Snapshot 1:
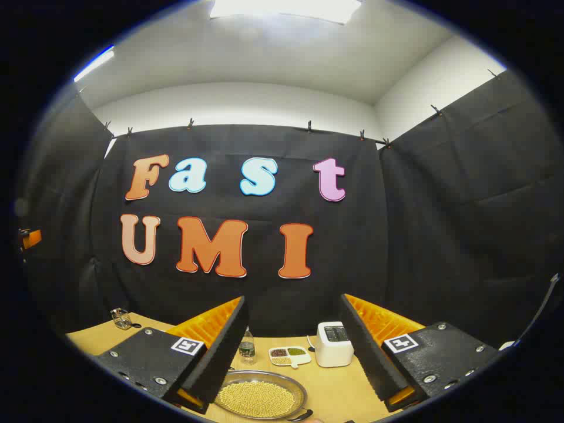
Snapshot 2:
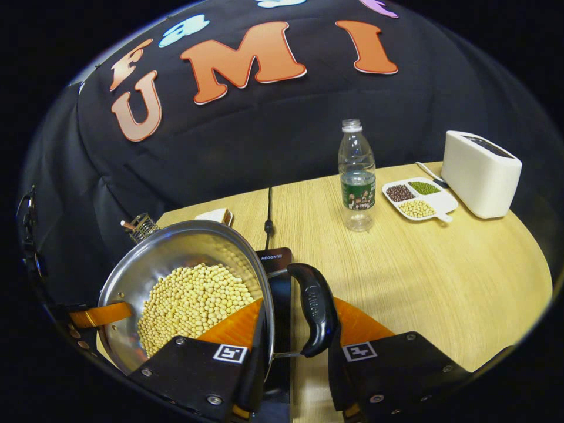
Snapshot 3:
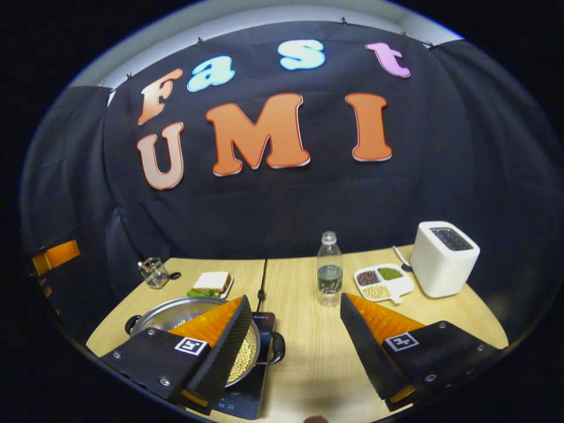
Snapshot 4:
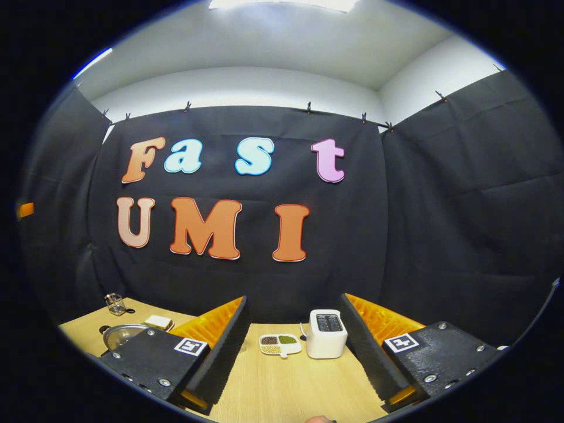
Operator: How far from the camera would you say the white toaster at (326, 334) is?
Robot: approximately 0.437 meters
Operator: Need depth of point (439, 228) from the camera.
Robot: approximately 0.626 meters
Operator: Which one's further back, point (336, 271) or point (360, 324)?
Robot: point (336, 271)
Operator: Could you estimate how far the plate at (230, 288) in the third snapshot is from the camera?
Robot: approximately 0.527 meters
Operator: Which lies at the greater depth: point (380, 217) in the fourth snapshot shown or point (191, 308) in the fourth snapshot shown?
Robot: point (380, 217) in the fourth snapshot shown
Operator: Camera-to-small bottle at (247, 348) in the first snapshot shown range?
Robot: approximately 0.455 meters
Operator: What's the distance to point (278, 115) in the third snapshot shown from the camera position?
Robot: approximately 0.569 meters
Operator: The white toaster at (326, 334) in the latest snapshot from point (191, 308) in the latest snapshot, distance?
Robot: approximately 0.675 meters
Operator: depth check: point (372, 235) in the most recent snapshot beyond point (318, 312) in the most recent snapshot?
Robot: yep
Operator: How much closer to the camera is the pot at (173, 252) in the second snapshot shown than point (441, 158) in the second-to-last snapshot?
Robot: 0.362 meters
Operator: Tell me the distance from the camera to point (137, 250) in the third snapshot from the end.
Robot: approximately 0.175 meters
